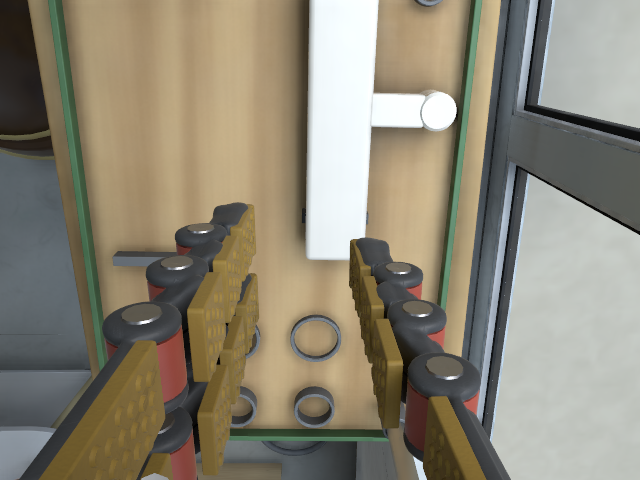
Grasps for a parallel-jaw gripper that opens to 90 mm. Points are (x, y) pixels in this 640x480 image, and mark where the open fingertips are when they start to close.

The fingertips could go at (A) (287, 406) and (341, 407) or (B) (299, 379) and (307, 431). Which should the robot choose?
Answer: A

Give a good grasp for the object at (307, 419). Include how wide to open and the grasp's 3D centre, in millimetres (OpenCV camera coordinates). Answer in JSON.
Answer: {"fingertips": [[282, 405], [346, 403]], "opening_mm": 57, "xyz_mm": [-5, 145, 459]}

